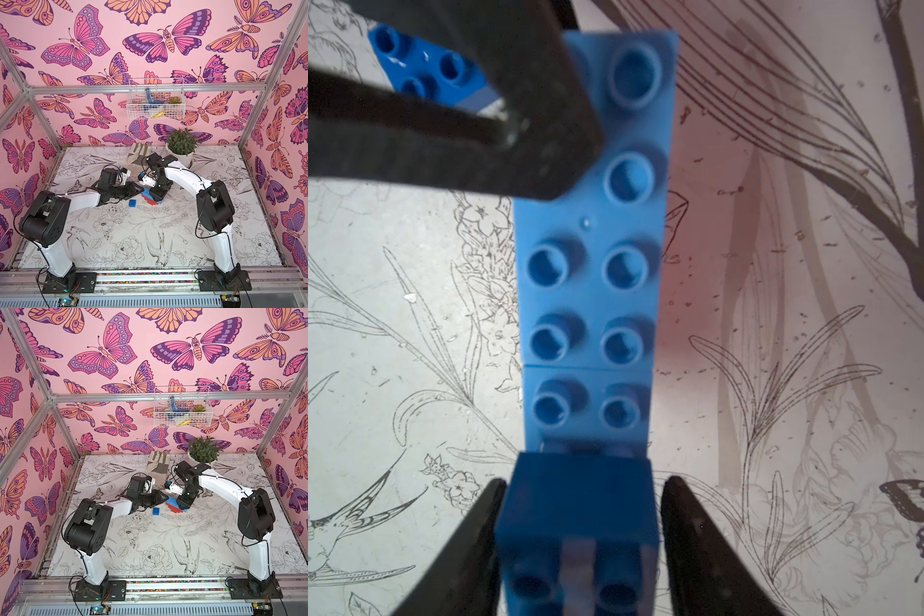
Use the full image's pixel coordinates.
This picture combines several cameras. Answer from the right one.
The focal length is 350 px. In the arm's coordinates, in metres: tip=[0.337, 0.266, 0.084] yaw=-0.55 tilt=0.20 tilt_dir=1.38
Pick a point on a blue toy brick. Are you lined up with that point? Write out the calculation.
Blue toy brick: at (591, 298)
Going straight down, the gripper lands at: (587, 498)
Error right in the picture ≈ 0.001 m
Error up in the picture ≈ 0.054 m
Picture right, in the arm's axes = (cos(yaw), sin(yaw)) = (cos(-0.55), sin(-0.55)) = (0.853, -0.523)
Picture up, in the arm's axes = (-sin(yaw), cos(yaw)) = (0.523, 0.853)
Move = error right × picture right + error up × picture up = 0.001 × (0.853, -0.523) + 0.054 × (0.523, 0.853) = (0.029, 0.046) m
Goal = tip + move = (0.337, 0.266) + (0.029, 0.046) = (0.366, 0.312) m
Length of the move = √(0.029² + 0.046²) = 0.054 m
Lined up (within 0.02 m)? 0.054 ≥ 0.02, so no
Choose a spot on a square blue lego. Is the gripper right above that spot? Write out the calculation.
Square blue lego: at (578, 508)
Going straight down, the gripper lands at: (587, 498)
Error right in the picture ≈ -0.001 m
Error up in the picture ≈ 0.018 m (measured in the arm's xy plane; from this camera angle, the point appears below the landing spot)
Picture right, in the arm's axes = (cos(yaw), sin(yaw)) = (cos(-0.55), sin(-0.55)) = (0.853, -0.523)
Picture up, in the arm's axes = (-sin(yaw), cos(yaw)) = (0.523, 0.853)
Move = error right × picture right + error up × picture up = -0.001 × (0.853, -0.523) + 0.018 × (0.523, 0.853) = (0.009, 0.016) m
Goal = tip + move = (0.337, 0.266) + (0.009, 0.016) = (0.346, 0.282) m
Length of the move = √(0.009² + 0.016²) = 0.018 m
Lined up (within 0.02 m)? 0.018 < 0.02, so yes
